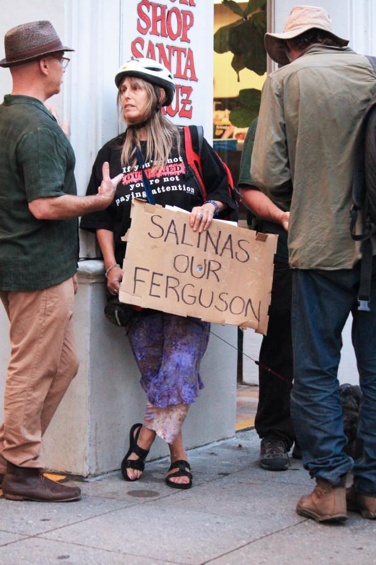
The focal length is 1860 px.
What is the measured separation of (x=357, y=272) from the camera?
775cm

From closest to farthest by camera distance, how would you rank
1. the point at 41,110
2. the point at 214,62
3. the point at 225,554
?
the point at 225,554 < the point at 41,110 < the point at 214,62

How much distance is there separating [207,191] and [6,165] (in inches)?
63.2

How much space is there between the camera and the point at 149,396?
9157mm

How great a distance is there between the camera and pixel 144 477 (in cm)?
942

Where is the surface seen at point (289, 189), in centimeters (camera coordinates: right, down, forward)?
(44, -40, 802)

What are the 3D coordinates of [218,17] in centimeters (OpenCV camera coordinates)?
(25, -213, 1493)

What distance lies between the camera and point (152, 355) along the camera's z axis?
30.7 feet

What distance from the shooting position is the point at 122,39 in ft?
31.4

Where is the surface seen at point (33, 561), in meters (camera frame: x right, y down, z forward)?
(-0.56, 1.01, 6.74)

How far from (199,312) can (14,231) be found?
3.72 ft

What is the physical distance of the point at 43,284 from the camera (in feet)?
26.9

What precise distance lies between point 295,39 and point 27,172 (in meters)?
1.33

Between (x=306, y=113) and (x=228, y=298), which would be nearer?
(x=306, y=113)

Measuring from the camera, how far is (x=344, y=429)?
952 centimetres

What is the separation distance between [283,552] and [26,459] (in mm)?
1663

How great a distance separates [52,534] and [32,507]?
795 millimetres

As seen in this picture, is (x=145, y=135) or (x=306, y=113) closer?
(x=306, y=113)

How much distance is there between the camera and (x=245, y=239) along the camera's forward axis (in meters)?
9.10

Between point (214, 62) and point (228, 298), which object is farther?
point (214, 62)

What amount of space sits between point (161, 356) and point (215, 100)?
246 inches

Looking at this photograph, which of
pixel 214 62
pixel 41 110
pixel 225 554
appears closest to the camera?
pixel 225 554

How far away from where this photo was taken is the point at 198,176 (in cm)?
944
